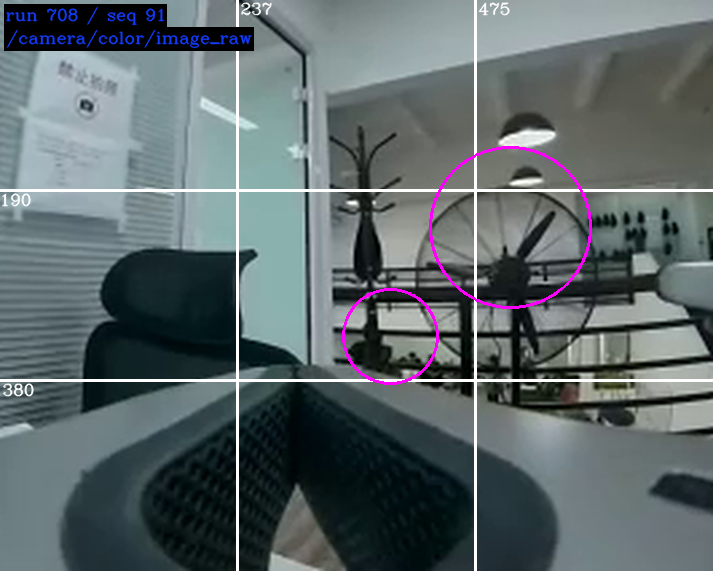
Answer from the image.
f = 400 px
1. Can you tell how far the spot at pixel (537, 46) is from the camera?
about 1.72 m
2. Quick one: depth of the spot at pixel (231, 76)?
about 1.43 m
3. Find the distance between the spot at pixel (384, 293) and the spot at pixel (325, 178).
about 0.69 m
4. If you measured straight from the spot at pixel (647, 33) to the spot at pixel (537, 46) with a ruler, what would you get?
about 0.56 m
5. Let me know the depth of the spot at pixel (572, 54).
about 1.76 m
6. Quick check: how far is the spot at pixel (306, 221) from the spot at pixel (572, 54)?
about 1.64 m
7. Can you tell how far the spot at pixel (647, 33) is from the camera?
about 1.54 m
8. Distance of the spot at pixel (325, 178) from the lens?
about 2.09 m
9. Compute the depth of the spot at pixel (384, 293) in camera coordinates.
about 1.90 m
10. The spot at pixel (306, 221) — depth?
about 2.06 m
